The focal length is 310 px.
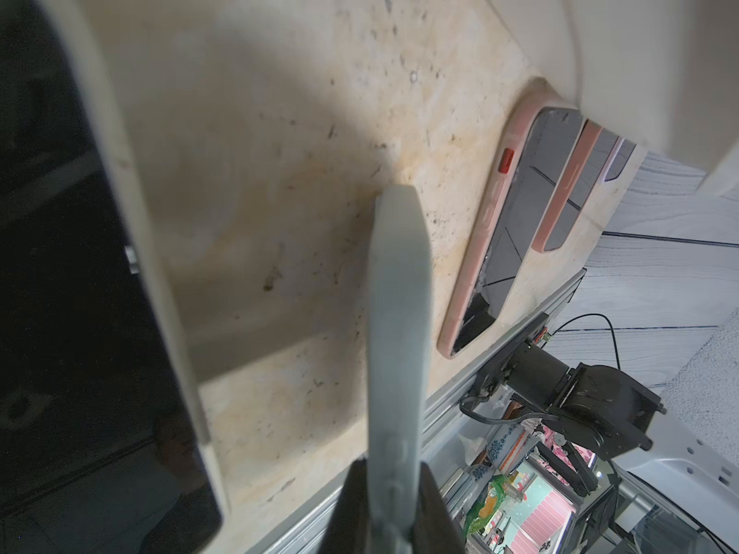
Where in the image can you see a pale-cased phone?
(398, 312)

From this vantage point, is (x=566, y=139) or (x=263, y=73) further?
(x=566, y=139)

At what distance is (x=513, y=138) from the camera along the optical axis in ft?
0.452

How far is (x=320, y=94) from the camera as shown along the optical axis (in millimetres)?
73

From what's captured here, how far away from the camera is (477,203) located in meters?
0.154

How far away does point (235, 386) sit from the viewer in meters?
0.096

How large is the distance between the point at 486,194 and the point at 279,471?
15.7 centimetres

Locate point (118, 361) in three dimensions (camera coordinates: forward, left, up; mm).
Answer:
(64, 51, -16)

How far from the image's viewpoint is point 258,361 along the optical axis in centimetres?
9.9

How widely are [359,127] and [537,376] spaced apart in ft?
1.198

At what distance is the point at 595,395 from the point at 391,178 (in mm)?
345

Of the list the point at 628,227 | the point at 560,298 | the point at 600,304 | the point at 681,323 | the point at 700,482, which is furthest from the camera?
the point at 681,323

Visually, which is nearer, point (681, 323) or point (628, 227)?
point (628, 227)

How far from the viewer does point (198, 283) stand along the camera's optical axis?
7.2 cm

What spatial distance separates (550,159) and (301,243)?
0.153 m

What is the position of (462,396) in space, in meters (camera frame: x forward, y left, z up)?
(0.330, -0.101, -0.122)

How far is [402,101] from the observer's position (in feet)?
0.297

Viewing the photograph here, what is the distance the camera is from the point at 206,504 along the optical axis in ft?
0.349
